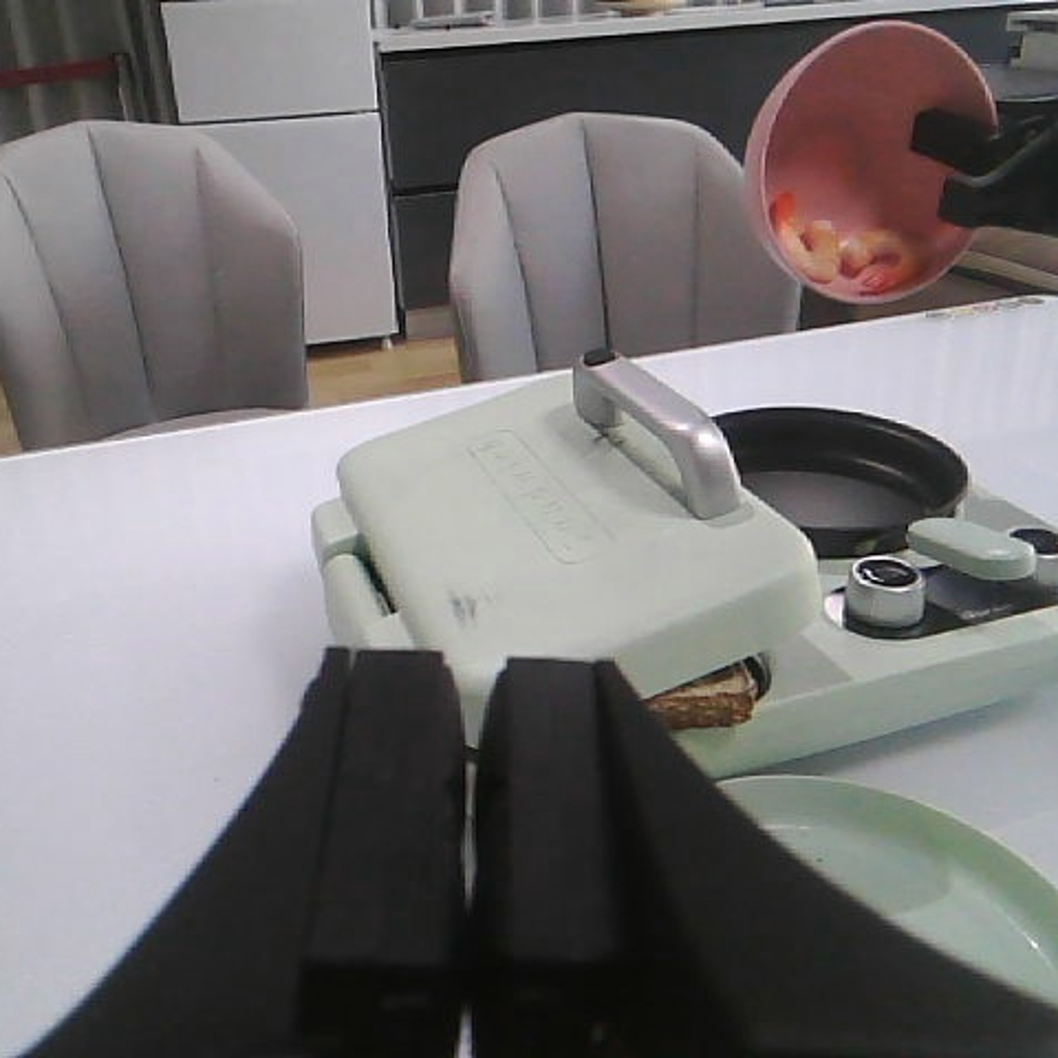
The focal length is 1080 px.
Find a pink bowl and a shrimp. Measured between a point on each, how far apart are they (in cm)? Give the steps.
Pink bowl: at (827, 142), depth: about 56.6 cm
Shrimp: at (810, 243), depth: about 55.9 cm
Difference across the image: about 5.5 cm
Depth difference = 56.6 - 55.9 = 0.7 cm
Straight-line distance = sqrt(difference across the image^2 + depth difference^2) = sqrt(5.5^2 + 0.7^2) = 5.5 cm
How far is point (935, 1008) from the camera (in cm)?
6.0
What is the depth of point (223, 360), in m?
1.782
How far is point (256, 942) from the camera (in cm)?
6.9
